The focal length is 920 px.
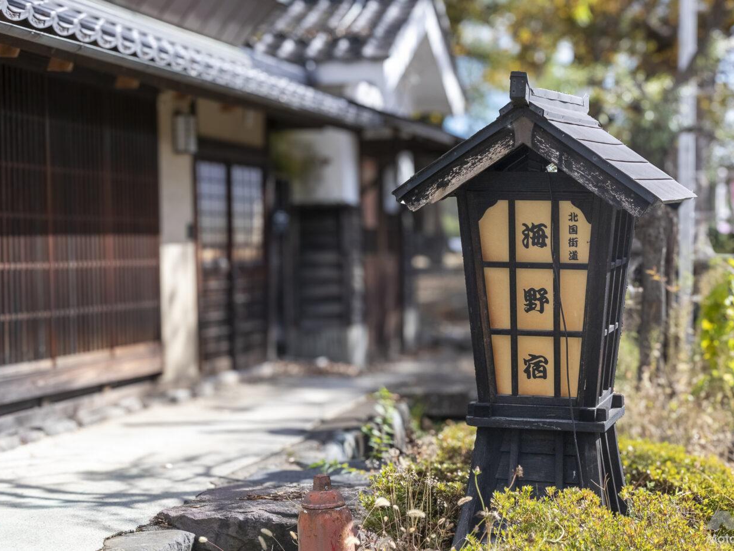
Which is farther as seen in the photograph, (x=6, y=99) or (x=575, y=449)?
(x=6, y=99)

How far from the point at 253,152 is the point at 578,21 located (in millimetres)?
8363

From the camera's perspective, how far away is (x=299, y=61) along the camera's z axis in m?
12.7

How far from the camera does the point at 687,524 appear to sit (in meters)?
4.83

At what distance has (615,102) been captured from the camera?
1414 cm

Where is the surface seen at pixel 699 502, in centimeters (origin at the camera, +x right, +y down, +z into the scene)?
(195, 133, 538)

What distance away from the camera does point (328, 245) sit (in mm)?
13272

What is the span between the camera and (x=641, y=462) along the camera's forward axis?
608 cm

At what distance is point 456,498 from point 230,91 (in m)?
4.61

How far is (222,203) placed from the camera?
11223 millimetres

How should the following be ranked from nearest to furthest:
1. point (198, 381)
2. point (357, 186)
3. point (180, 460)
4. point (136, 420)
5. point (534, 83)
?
point (180, 460)
point (136, 420)
point (198, 381)
point (357, 186)
point (534, 83)

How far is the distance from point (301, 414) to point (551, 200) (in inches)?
189

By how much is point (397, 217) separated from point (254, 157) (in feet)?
16.1

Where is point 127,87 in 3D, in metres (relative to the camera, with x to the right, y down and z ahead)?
(-2.17, -1.71, 8.38)

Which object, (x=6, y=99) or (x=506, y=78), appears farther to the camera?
(x=506, y=78)

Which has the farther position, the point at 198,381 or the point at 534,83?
the point at 534,83

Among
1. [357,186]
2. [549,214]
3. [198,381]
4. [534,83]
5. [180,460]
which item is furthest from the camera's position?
[534,83]

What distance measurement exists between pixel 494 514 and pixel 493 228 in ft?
5.14

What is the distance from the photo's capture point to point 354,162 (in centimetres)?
1332

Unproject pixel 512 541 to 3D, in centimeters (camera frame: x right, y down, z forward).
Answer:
(71, 130, 449)

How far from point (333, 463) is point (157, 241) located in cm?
409

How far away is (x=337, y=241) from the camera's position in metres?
13.2

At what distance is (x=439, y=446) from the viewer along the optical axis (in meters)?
6.69
